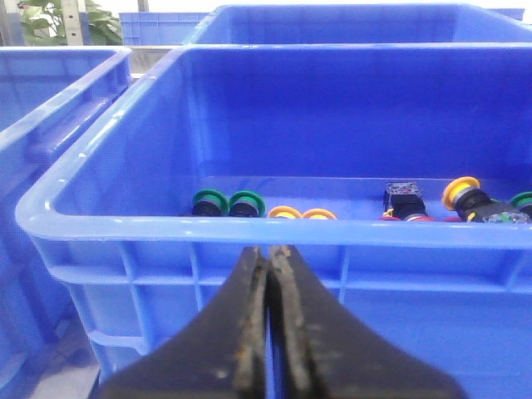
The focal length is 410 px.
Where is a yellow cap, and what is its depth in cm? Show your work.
Position in the image: (460, 183)
Edge pixels: (443, 204), (473, 177)
Span in the image = √((473 - 443)² + (204 - 177)²) = 40 px
Physical span ≈ 3.7 cm
Distance from the camera = focal length · physical span / span in the image = 410 · 3.7 / 40 = 37.9 cm
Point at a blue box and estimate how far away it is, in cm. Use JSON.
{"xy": [376, 22], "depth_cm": 70.8}
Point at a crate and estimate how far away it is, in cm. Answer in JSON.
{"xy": [41, 126], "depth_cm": 28.4}
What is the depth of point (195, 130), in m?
0.463
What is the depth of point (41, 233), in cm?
17.3
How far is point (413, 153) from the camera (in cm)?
48.4
